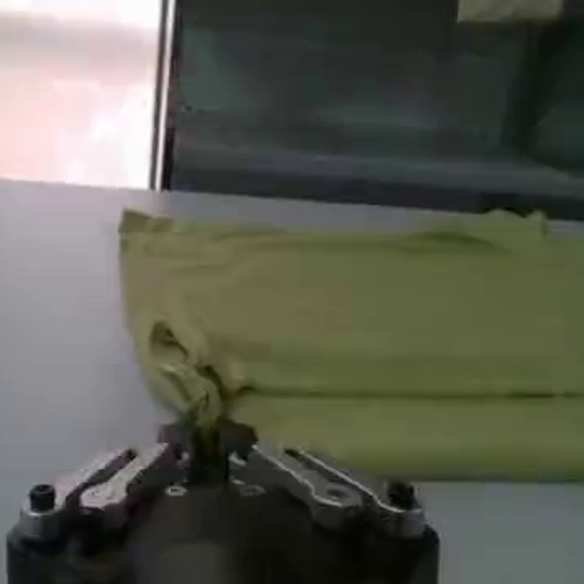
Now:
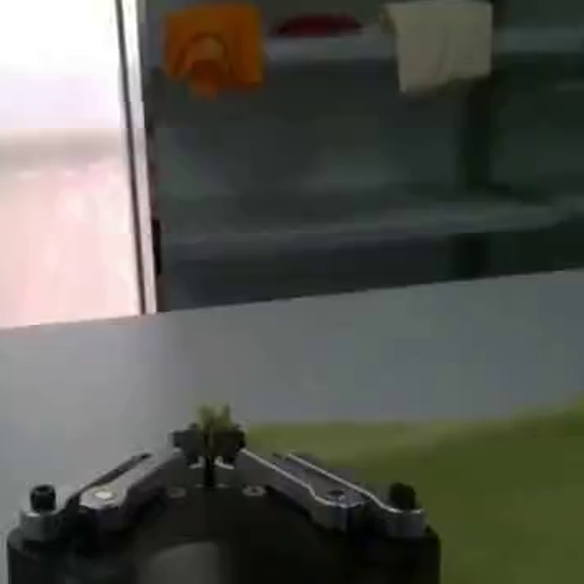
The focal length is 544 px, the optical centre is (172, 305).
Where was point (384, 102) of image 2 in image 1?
[438, 40]
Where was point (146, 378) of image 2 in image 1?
[118, 237]
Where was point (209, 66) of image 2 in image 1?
out of view
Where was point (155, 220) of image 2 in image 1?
[171, 118]
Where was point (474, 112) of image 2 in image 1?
[532, 67]
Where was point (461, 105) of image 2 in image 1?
[520, 58]
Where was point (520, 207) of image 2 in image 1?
[555, 174]
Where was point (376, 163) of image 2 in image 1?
[416, 106]
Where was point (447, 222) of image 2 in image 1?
[474, 174]
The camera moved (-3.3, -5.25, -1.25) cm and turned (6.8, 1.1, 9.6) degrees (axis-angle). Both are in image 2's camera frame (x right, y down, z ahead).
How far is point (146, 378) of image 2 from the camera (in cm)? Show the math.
In image 1: (118, 237)
Lens distortion: small
With the camera's turn undone = (118, 237) rotated by (-6.8, -1.1, -9.6) degrees = (103, 312)
Shift in y = 312 − 378 = -66 px
Pixels from centre = 312 − 305 = 7 px
Depth = (focal length × move down − pixels from centre × move ahead) / shift = (544 × (-5.25) − 7 × (-1.25)) / (-66) = (-2856 − (-8.75)) / (-66) = -2847.25 / (-66) = 43.1 cm
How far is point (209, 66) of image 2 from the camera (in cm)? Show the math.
In image 1: out of view, so can't triangulate
Depth ≈ 97.1 cm
